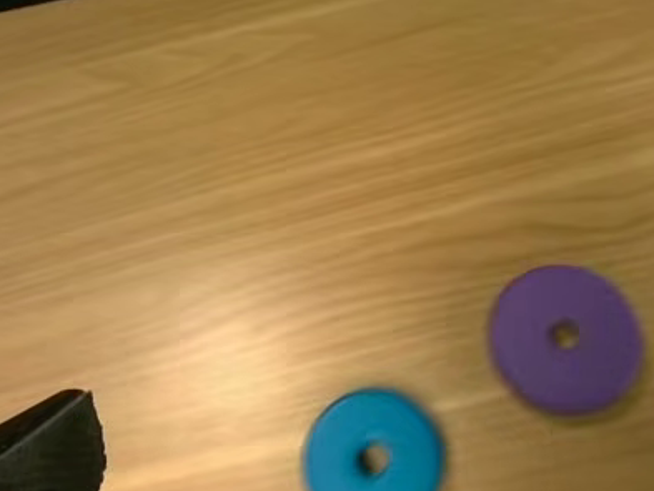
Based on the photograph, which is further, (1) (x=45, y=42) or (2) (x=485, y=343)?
(1) (x=45, y=42)

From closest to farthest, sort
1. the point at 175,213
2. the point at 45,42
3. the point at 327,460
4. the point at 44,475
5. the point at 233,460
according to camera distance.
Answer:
the point at 44,475, the point at 327,460, the point at 233,460, the point at 175,213, the point at 45,42

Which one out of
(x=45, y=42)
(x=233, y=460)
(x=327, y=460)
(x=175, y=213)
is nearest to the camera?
(x=327, y=460)

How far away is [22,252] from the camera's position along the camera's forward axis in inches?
16.16

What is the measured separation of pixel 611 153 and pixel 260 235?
21.5 cm

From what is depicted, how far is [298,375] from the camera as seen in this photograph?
35.3cm

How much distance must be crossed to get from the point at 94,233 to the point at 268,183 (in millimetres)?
108

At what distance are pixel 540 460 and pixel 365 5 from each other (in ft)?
1.030

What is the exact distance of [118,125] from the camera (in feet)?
1.438

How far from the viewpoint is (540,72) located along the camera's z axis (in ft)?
1.326

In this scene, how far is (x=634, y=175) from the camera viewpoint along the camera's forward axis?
365 mm

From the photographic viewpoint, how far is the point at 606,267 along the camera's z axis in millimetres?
347

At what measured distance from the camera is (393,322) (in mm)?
355

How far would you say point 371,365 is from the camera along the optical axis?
348 mm

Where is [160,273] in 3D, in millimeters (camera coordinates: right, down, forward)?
(-95, 16, 390)

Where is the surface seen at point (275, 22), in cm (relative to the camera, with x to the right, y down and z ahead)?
(-3.6, -15.7, 45.5)

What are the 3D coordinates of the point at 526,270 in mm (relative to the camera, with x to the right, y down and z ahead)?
(111, 14, 354)

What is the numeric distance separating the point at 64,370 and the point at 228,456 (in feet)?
0.350

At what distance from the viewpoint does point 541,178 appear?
0.374 meters

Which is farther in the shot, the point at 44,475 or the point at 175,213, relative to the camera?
the point at 175,213

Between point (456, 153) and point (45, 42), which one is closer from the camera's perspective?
point (456, 153)

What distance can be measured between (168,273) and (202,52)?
0.533ft

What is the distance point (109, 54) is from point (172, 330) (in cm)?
21.3
